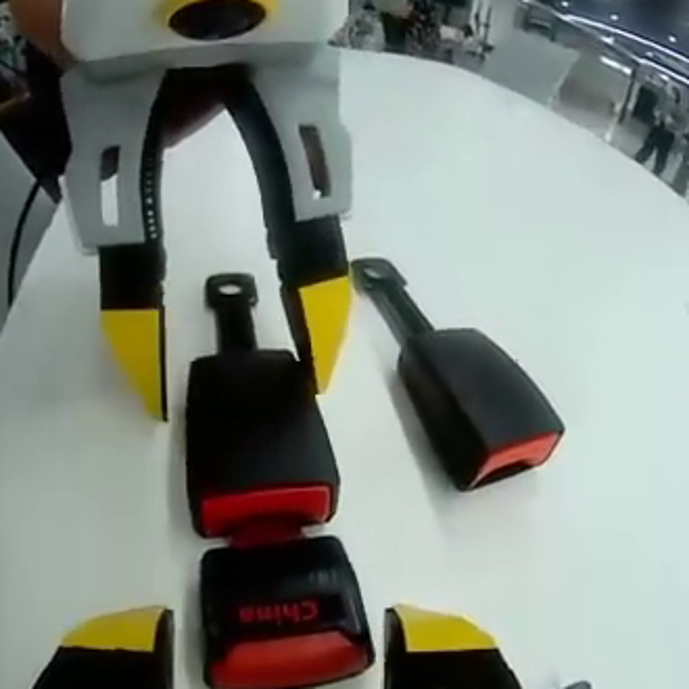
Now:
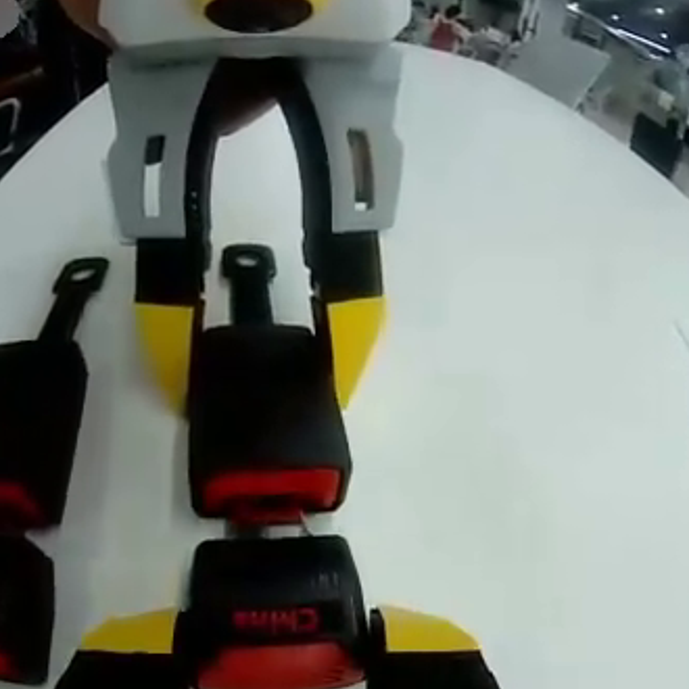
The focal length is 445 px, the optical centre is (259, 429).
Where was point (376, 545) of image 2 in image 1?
[552, 496]
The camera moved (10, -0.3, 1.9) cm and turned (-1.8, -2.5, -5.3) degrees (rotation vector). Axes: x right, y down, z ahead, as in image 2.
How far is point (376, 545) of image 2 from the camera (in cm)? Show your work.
Match in image 1: (552, 496)
Lens distortion: too large to triangulate
Depth by eye: about 15.1 cm
